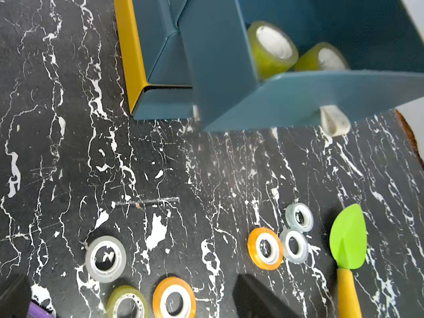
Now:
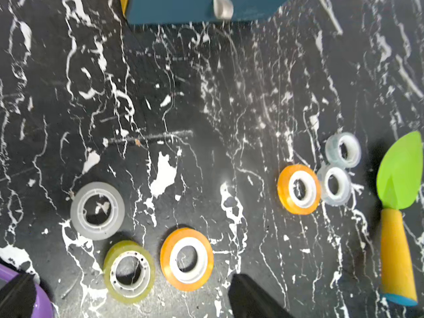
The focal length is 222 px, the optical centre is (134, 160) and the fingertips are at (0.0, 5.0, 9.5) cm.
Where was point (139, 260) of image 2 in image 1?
[136, 302]
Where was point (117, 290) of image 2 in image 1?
out of view
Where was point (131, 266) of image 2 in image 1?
[128, 307]
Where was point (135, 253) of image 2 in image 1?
[133, 295]
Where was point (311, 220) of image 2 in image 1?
[277, 275]
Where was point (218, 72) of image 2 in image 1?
[199, 153]
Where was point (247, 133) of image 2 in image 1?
[222, 200]
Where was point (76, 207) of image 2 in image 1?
[89, 255]
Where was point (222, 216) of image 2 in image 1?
[203, 268]
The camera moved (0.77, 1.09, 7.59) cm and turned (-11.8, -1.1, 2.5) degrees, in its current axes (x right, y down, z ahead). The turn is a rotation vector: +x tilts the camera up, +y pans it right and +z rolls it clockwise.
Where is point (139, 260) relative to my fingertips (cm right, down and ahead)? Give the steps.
Match in image 1: (136, 302)
Lens distortion: small, but non-square pixels can throw off triangulation
Depth ~ 20.2 cm
Right of the camera ~ 0.5 cm
Down from the camera ~ 8.5 cm
From the fingertips = (right, down, depth) - fingertips = (0.5, 8.5, 20.2) - (0.0, 5.0, 9.5) = (0.5, 3.5, 10.7) cm
Is that point where the fingertips would close? no
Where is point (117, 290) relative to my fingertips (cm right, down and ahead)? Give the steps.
Match in image 1: out of view, so can't triangulate
Depth ~ 19.0 cm
Right of the camera ~ -1.4 cm
Down from the camera ~ 10.4 cm
From the fingertips = (right, down, depth) - fingertips = (-1.4, 10.4, 19.0) - (0.0, 5.0, 9.5) = (-1.4, 5.4, 9.5) cm
Is that point where the fingertips would close? no
